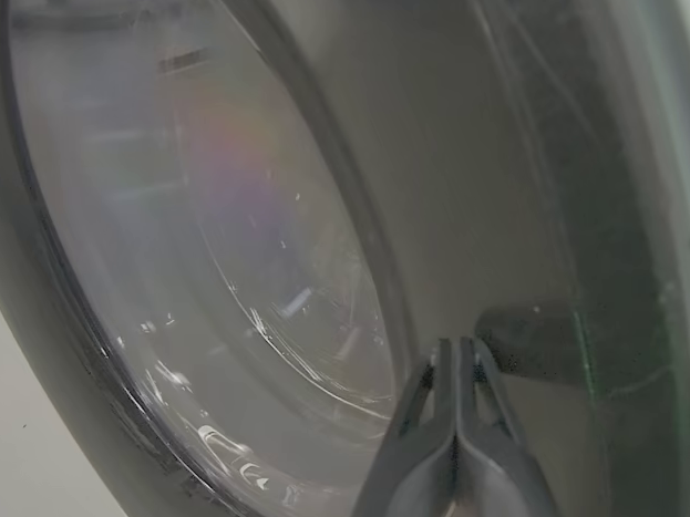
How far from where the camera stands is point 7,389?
1.000 m

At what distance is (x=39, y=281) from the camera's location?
0.355 metres

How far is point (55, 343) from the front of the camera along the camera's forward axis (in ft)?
1.225

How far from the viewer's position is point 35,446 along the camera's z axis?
2.833 feet

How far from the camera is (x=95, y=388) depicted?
0.375 m

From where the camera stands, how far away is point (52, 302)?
1.185 ft
